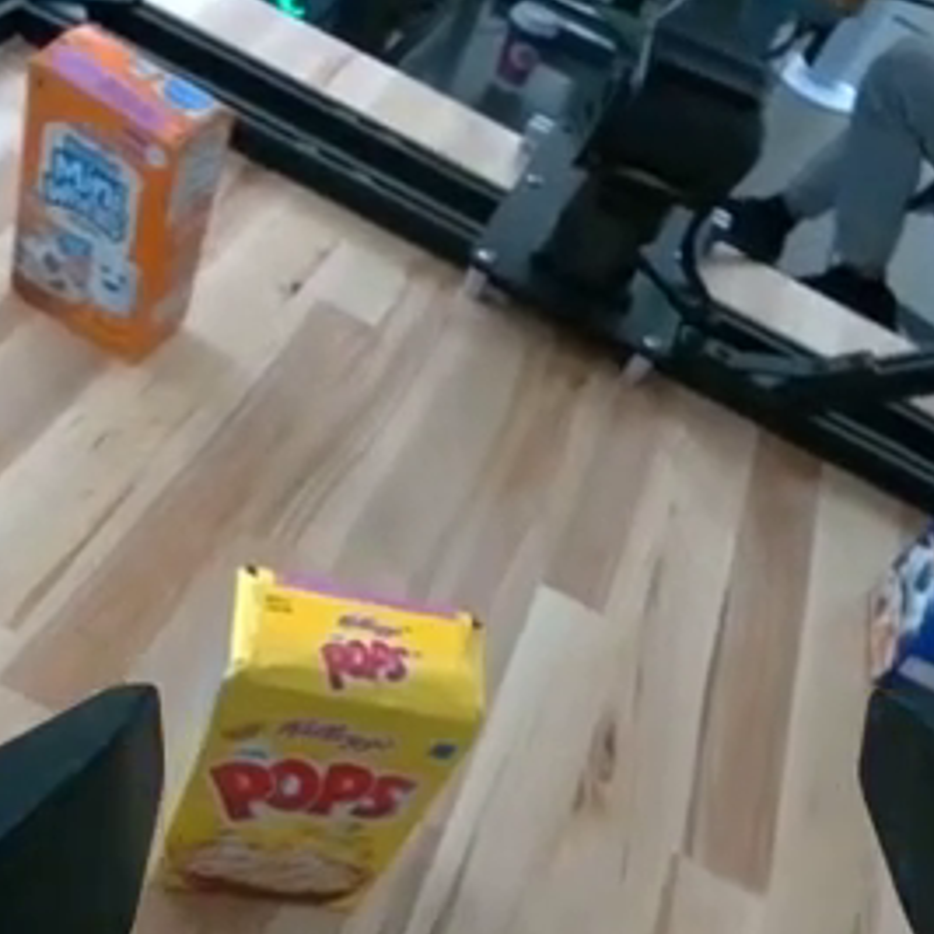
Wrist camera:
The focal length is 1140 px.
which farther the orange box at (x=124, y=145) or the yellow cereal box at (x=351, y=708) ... orange box
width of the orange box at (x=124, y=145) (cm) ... 7.9
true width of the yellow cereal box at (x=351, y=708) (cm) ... 7.0
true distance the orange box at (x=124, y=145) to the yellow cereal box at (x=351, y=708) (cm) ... 27.0
